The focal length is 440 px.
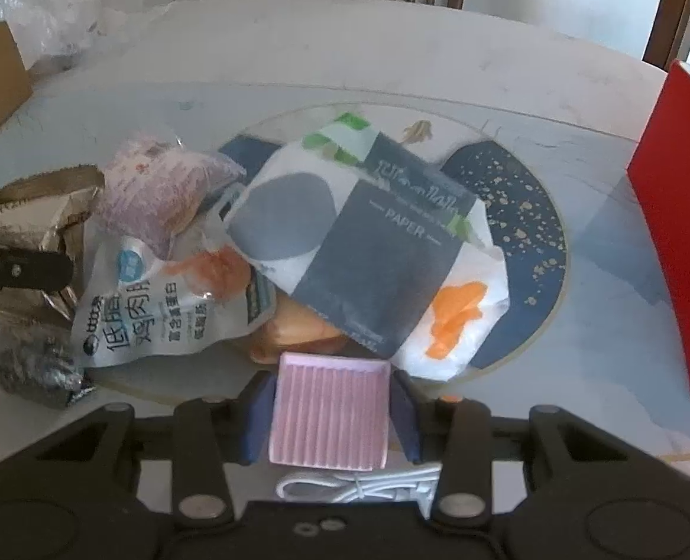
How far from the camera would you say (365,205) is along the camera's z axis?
15.4 centimetres

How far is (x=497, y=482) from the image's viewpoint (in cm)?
15.8

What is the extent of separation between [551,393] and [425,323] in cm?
8.4

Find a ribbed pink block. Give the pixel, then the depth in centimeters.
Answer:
(329, 414), 13.7 centimeters

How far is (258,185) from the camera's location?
0.152 m

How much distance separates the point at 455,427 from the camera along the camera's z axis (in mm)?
84

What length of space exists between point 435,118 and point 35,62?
0.494m

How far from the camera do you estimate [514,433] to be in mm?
86

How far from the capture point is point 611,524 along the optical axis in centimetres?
4.7

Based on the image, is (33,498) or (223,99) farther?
(223,99)

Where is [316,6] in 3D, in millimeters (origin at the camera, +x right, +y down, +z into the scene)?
(-38, -372, 515)

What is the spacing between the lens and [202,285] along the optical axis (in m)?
0.183

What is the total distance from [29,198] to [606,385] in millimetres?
309

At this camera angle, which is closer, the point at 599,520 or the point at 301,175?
the point at 599,520

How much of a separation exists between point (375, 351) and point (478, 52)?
1.337 ft

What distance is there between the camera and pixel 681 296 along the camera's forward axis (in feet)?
0.694

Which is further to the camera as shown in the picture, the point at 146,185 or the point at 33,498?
the point at 146,185

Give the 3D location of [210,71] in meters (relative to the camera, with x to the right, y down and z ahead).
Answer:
(-0.133, -0.207, 0.388)
